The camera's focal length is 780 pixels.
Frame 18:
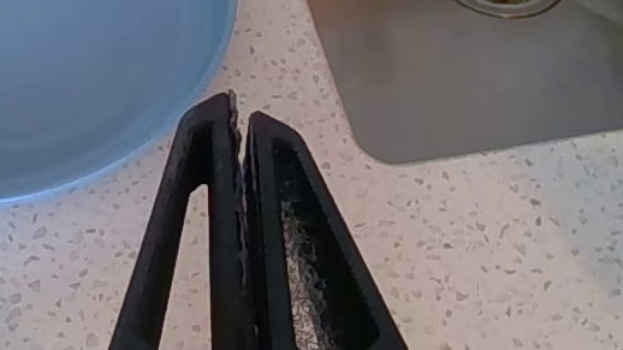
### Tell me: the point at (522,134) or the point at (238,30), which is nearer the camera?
It's the point at (238,30).

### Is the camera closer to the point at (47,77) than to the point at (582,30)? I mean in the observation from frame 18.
Yes.

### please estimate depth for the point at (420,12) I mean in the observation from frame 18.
Its depth is about 65.3 cm.

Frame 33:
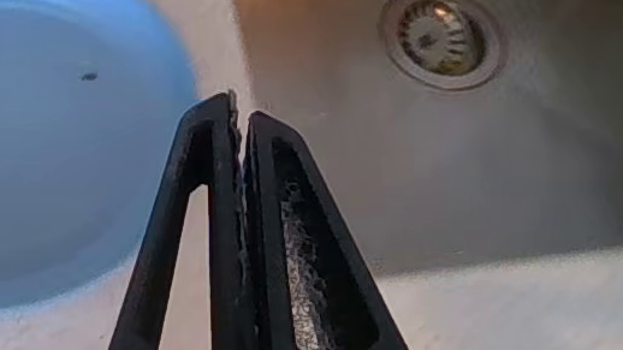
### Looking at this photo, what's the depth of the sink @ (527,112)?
74.0 cm, roughly.

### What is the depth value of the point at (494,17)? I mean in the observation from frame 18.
The camera is 66.2 cm from the point at (494,17).

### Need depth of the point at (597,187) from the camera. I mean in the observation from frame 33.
Its depth is about 72.1 cm.

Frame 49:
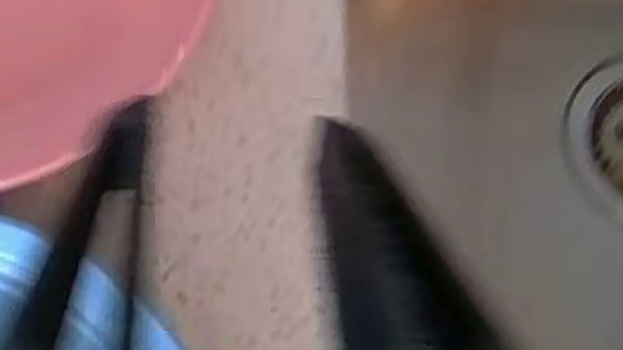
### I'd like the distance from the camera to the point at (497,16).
It's 55.3 cm away.

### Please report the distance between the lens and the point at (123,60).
Somewhere near 25.4 cm.

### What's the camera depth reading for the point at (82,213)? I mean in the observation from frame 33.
Approximately 37.0 cm.

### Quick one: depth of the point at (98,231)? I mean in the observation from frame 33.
Somewhere near 36.5 cm.

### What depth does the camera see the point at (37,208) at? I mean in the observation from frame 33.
Maybe 36.7 cm.

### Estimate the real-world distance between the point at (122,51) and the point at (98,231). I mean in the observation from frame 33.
Around 10.0 cm.

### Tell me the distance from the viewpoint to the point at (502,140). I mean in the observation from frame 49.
Close to 51.8 cm.

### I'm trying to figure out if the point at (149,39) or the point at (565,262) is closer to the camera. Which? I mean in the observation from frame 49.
It's the point at (149,39).

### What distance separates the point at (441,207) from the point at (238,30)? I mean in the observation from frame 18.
Estimated: 11.3 cm.

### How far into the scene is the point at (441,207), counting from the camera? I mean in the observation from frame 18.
The camera is 31.6 cm from the point at (441,207).

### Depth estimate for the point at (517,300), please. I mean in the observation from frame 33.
The point at (517,300) sits about 40.7 cm away.

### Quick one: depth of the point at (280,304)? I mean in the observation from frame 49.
Around 26.4 cm.

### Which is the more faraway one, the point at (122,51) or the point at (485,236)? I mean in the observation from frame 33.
Farther: the point at (485,236)

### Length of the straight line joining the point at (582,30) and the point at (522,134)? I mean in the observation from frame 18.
Best guess: 12.1 cm.

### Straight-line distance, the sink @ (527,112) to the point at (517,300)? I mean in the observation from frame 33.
36.3 cm or so.

